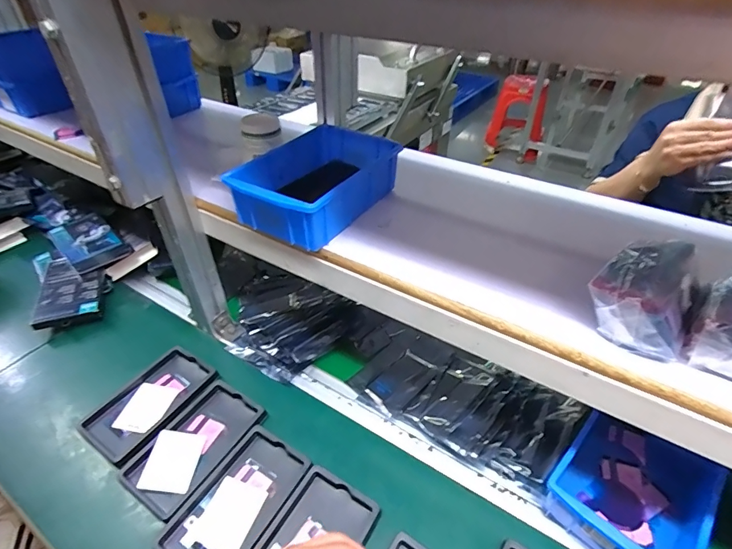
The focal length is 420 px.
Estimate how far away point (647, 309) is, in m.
0.34
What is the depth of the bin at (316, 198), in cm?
51.7
